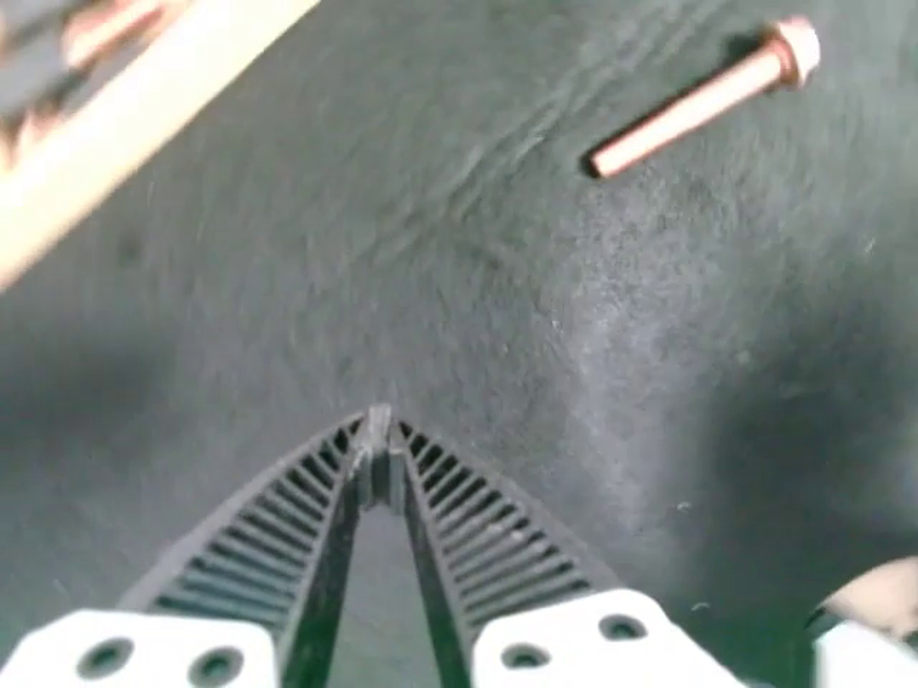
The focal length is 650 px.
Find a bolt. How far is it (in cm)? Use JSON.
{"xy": [703, 99], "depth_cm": 19.7}
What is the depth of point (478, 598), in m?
0.085
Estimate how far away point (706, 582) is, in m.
0.223
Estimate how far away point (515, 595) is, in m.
0.086
